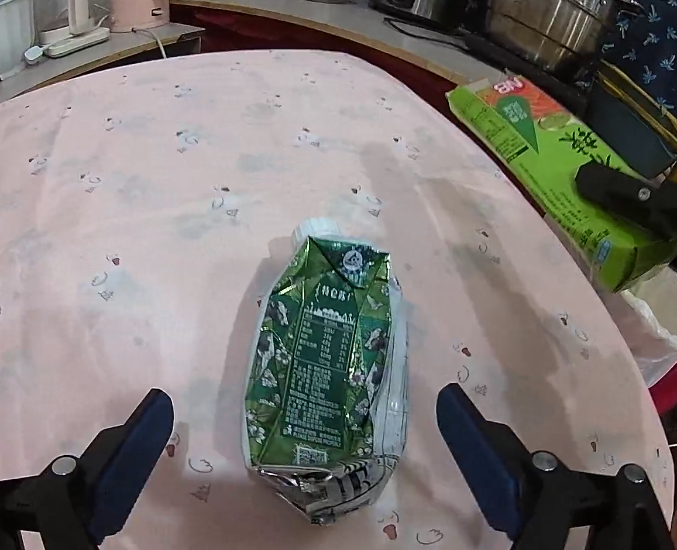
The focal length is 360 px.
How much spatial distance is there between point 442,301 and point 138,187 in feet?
0.701

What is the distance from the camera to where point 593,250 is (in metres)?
0.121

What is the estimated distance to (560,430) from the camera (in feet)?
0.540

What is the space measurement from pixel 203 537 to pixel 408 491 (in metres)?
0.088

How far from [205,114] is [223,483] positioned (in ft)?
0.975

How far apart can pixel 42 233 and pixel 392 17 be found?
0.853 m

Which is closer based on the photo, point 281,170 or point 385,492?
point 385,492

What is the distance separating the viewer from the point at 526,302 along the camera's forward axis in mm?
221

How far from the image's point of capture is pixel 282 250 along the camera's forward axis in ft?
0.676

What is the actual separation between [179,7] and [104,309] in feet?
2.747

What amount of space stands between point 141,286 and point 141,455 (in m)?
0.113

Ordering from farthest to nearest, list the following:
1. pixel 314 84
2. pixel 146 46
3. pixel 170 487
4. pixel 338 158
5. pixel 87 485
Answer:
1. pixel 146 46
2. pixel 314 84
3. pixel 338 158
4. pixel 170 487
5. pixel 87 485

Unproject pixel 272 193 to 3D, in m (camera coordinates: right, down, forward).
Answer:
(-0.044, -0.055, 0.236)

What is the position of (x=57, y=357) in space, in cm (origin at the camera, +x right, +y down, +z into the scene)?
(-13.8, 4.0, 13.4)

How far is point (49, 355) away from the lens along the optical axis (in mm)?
134

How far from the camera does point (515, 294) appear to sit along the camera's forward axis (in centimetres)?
22.3

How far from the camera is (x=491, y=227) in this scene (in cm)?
26.3

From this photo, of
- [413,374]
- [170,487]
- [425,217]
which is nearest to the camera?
[170,487]

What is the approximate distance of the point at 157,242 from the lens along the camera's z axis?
191mm

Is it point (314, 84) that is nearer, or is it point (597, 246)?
point (597, 246)

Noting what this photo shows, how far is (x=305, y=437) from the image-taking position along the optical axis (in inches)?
4.81

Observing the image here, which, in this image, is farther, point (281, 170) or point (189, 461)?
point (281, 170)

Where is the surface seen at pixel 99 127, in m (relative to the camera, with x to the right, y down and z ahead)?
(-0.217, -0.140, 0.259)
